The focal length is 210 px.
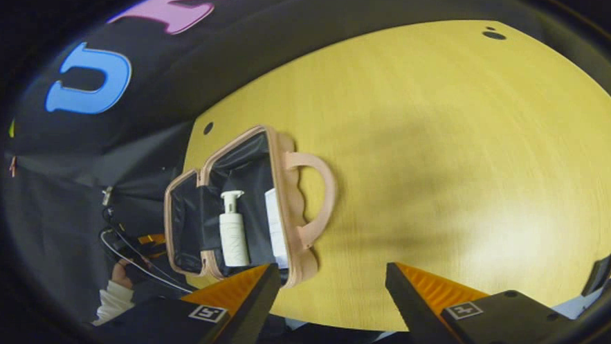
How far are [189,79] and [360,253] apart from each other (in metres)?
0.670

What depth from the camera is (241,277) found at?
116 mm

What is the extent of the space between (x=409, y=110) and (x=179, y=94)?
66.8 cm

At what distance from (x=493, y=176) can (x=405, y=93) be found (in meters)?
0.208

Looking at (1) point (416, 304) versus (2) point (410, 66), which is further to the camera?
(2) point (410, 66)

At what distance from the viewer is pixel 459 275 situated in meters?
0.182

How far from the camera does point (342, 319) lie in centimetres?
25.0

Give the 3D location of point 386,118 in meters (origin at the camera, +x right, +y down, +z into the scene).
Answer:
(0.126, -0.101, 0.309)

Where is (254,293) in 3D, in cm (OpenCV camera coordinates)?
(-3.1, 7.4, 9.5)

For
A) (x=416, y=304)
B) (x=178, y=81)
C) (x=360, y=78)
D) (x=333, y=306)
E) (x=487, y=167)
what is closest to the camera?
(x=416, y=304)

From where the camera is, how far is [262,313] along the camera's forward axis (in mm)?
90

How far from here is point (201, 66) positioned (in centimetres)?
44.2

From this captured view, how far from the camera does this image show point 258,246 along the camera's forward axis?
363 mm

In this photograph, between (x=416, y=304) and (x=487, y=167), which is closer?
(x=416, y=304)

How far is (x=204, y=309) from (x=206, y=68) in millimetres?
619

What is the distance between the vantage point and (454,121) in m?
0.244

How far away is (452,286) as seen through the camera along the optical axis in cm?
7.7

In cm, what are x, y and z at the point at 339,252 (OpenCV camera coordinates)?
(4.9, 13.6, 28.9)

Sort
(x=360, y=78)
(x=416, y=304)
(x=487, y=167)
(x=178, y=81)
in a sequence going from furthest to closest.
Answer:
(x=178, y=81) > (x=360, y=78) > (x=487, y=167) > (x=416, y=304)

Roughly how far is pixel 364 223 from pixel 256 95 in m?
0.471

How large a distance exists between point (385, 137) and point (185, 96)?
64.3cm

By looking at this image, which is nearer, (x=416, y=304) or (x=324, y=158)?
(x=416, y=304)

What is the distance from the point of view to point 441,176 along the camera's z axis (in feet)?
0.786
